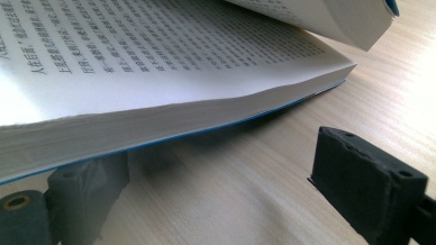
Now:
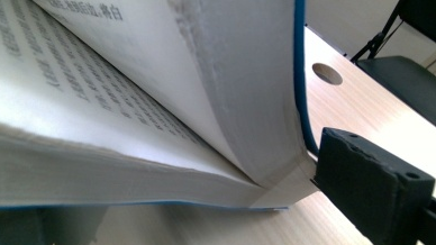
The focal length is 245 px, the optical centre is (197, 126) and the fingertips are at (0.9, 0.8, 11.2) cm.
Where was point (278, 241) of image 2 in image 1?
[315, 124]
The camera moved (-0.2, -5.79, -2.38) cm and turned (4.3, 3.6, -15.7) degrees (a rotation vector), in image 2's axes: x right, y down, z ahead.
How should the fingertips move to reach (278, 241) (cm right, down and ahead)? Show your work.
Same point in image 1: (315, 124)
Lens distortion: small
Without the rotation = (315, 124) rotated by (-4.3, -3.6, 15.7) degrees = (291, 171)
Disparity in y = 171 − 241 = -70 px
Pixels from centre = 171 − 126 = 45 px
Depth = (focal length × move down − pixels from centre × move ahead) / disparity = (245 × (-5.79) − 45 × (-2.38)) / (-70) = (-1418.55 − (-107.1)) / (-70) = -1311.45 / (-70) = 18.7 cm
Right of the camera = (x − centre x) × depth / focal length = (278 − 197) × 18.7 / 245 = 6.2 cm
Down from the camera = (y − centre y) × depth / focal length = (241 − 126) × 18.7 / 245 = 8.8 cm
Offset = (right, down, depth) − fingertips = (6.2, 8.8, 18.7) − (0.9, 0.8, 11.2) = (5.3, 8.0, 7.5) cm
Between the fingers? no
